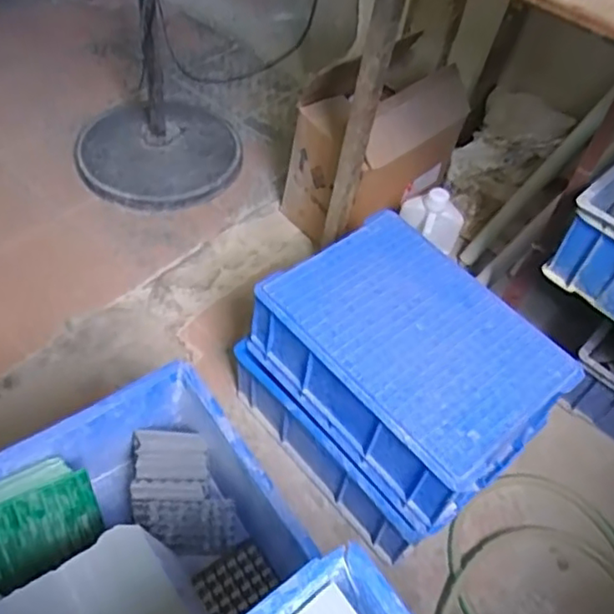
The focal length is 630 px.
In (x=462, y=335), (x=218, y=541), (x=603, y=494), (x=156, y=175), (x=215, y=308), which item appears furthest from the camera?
(x=156, y=175)

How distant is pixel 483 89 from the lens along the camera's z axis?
1.56 m

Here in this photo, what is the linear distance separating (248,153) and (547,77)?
2.645 feet

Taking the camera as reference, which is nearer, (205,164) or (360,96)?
(360,96)

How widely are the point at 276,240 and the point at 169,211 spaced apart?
0.965 feet

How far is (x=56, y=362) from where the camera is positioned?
1.31 metres

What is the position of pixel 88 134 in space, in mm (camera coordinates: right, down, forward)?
(-582, -459, 1689)

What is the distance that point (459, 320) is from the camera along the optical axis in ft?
3.46

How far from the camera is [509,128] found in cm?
153.7

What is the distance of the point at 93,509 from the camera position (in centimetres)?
76.7

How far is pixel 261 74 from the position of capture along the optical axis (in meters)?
1.94

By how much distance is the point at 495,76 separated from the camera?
5.053 feet

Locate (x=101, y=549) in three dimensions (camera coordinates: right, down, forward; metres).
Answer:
(-0.224, 0.264, 0.690)

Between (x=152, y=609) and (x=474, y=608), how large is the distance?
0.67 metres

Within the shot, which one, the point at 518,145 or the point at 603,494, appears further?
the point at 518,145

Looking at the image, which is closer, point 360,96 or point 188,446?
point 188,446

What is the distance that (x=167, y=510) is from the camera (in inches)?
31.13

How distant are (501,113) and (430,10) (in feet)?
1.24

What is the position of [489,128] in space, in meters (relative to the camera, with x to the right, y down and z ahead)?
(0.443, -0.435, 1.540)

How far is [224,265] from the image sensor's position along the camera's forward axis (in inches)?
58.86

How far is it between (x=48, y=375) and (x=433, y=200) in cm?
88.1

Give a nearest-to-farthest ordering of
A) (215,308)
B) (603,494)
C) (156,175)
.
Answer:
(603,494), (215,308), (156,175)

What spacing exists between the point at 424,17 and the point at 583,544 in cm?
134.9
